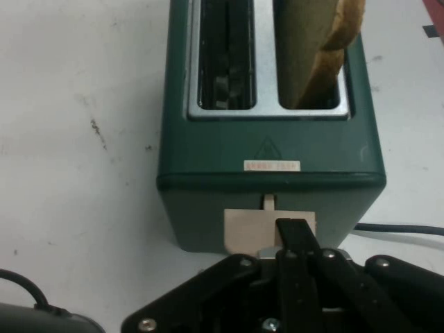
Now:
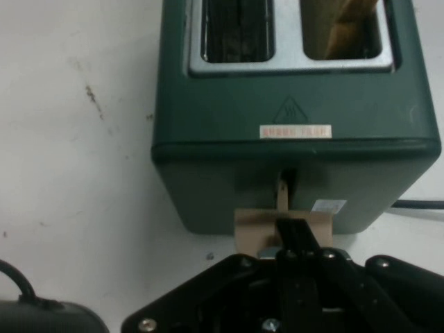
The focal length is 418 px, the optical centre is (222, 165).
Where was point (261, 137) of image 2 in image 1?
[245, 169]
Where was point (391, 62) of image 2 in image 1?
[347, 111]
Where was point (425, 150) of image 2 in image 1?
[373, 182]
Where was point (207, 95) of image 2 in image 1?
[202, 135]
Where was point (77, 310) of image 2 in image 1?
[81, 320]
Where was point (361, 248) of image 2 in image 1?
hidden
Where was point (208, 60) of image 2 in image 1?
[202, 106]
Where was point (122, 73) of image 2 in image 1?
[124, 108]
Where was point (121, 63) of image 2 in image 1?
[123, 100]
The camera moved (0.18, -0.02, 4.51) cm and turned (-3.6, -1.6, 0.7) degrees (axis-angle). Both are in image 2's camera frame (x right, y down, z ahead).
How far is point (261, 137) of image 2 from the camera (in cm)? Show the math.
In image 1: (245, 169)
Lens distortion: small
Corrected for the turn = (245, 169) rotated by (3.6, 1.6, -0.7) degrees = (257, 142)
Parallax in y = 142 - 137 = 5 px, too small to triangulate
Depth ≈ 17.7 cm
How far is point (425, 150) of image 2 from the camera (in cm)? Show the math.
In image 1: (373, 182)
Lens distortion: small
Corrected for the turn = (373, 182) rotated by (3.6, 1.6, -0.7) degrees = (386, 154)
Parallax in x = 386 - 425 = -39 px
Pixels from centre = 386 - 222 = 164 px
Depth = (focal length × move right - pixels from centre × move ahead) / parallax = (418 × 0.18 - 164 × 4.51) / (-39) = (75.24 - 739.64) / (-39) = -664.4 / (-39) = 17.0 cm
